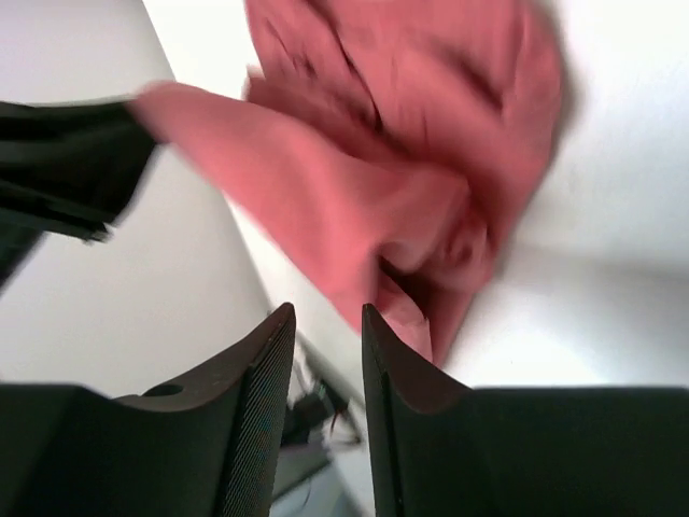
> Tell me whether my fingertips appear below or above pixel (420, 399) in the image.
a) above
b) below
a
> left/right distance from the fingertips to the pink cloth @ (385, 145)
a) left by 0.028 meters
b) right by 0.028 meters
b
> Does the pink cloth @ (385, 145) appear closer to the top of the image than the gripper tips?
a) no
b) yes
b
